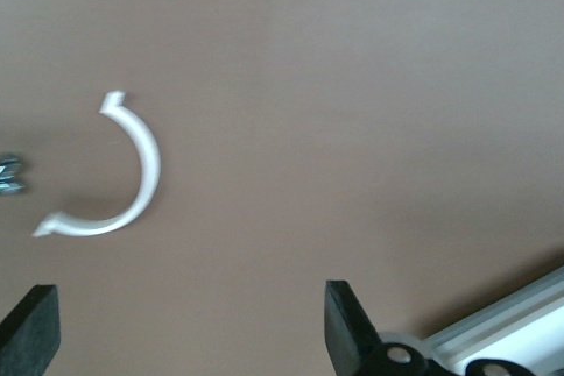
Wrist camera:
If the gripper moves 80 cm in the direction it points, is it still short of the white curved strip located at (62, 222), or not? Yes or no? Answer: no
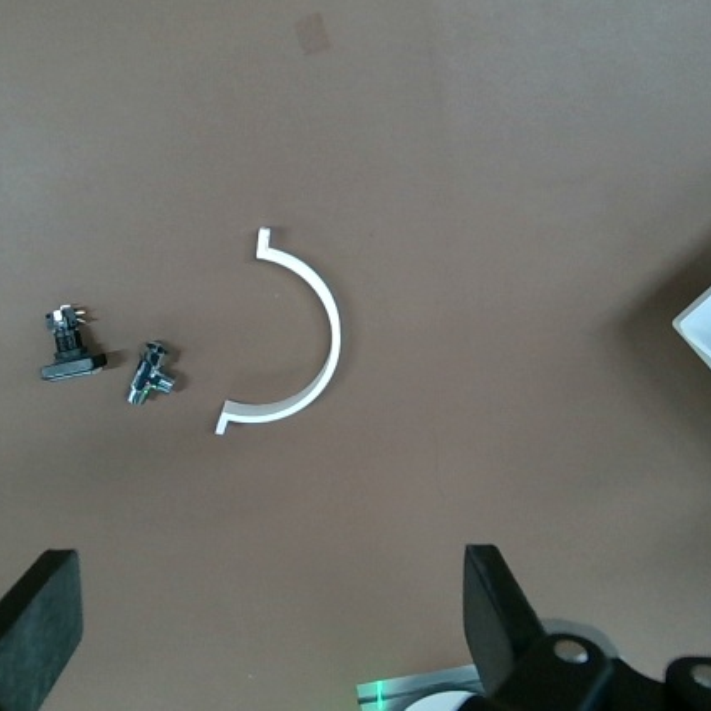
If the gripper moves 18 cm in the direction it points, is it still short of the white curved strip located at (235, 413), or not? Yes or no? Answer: yes
